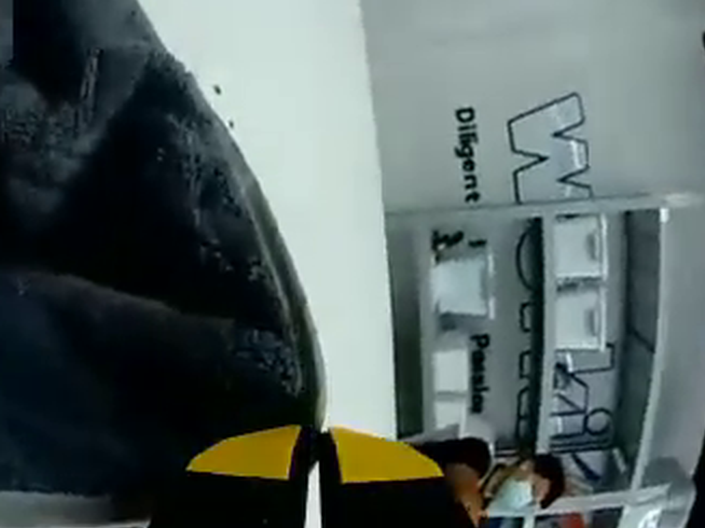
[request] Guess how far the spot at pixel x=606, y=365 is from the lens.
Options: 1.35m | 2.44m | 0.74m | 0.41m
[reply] 2.44m
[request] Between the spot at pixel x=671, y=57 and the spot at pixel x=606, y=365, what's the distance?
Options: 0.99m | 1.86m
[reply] 1.86m
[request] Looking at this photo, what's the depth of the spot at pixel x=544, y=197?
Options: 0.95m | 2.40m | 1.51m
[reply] 2.40m
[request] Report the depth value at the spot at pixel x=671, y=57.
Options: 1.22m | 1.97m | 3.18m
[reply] 1.97m
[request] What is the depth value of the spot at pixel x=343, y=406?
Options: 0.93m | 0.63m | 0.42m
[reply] 0.63m
